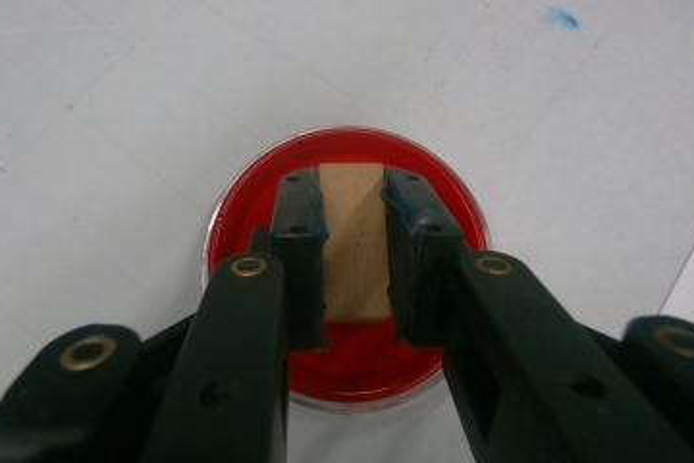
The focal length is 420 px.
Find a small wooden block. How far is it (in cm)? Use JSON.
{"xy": [355, 240], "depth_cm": 9.9}
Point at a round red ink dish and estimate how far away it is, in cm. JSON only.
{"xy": [344, 377], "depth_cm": 10.6}
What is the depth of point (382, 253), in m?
0.099
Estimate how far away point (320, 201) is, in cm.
9.4
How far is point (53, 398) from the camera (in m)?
0.052
